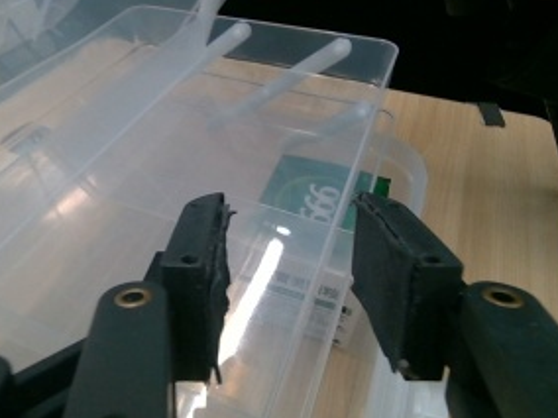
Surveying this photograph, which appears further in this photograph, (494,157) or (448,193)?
(494,157)

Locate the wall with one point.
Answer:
(321, 195)

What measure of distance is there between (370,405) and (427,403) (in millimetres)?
43

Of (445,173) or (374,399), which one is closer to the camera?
(374,399)

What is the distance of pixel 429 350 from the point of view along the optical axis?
83 mm

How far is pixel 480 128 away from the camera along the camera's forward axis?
18.86 inches

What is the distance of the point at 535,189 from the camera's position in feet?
1.336

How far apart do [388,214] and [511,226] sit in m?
0.322

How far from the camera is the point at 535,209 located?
0.388 meters

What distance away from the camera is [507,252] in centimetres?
35.1

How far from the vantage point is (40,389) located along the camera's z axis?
0.062m

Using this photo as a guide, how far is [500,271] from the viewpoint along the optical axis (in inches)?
13.25

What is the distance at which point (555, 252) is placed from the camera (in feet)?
1.159

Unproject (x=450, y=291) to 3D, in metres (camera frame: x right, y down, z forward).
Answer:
(0.031, 0.015, 0.079)

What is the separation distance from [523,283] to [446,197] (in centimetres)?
9.8

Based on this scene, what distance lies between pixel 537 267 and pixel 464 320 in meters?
0.315

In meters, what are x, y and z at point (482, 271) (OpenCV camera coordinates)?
(0.153, 0.047, 0.336)

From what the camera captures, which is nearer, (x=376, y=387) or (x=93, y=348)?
(x=93, y=348)
